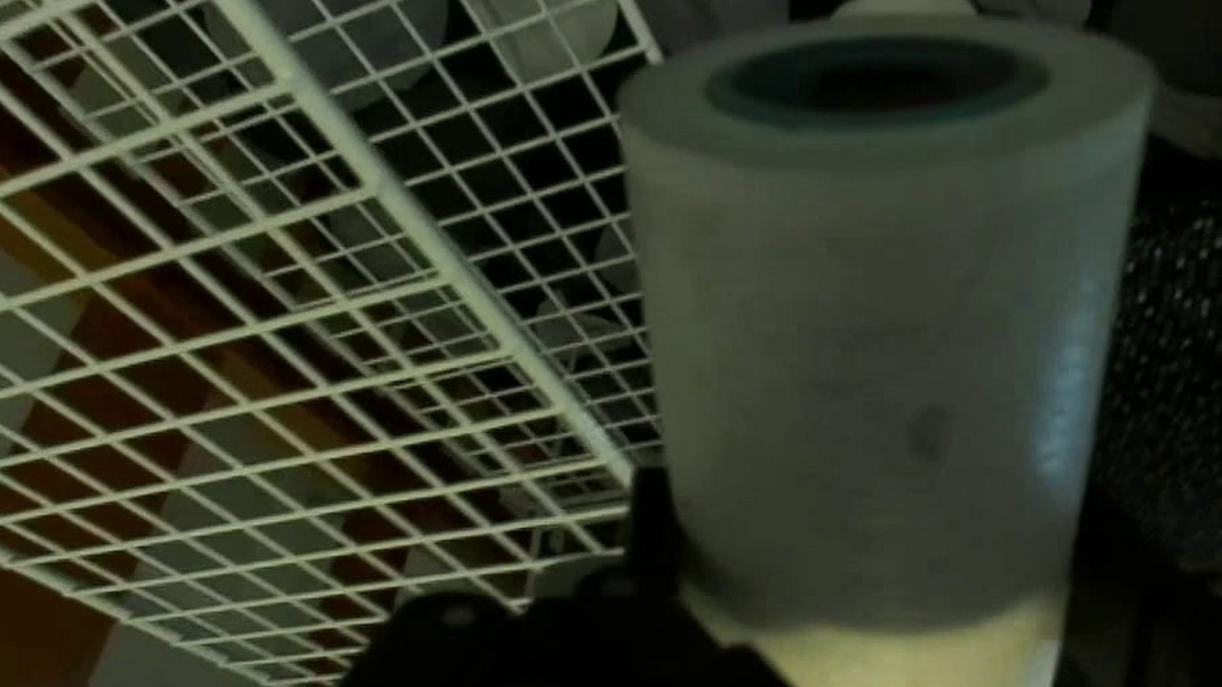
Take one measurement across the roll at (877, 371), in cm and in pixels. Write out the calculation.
Physical size ≈ 5.6 cm
Opposite edges: (651, 334), (1094, 408)
Apparent size = sqrt((1094 - 651)^2 + (408 - 334)^2) = 449 px
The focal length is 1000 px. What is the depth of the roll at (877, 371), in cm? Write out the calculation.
Depth = focal length * physical size / apparent size = 1000 * 5.6 / 449 = 12.5 cm
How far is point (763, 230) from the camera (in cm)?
10.4
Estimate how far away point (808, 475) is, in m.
0.121
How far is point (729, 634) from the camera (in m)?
0.142
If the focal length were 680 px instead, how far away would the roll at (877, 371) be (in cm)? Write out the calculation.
Depth = focal length * physical size / apparent size = 680 * 5.6 / 449 = 8.5 cm
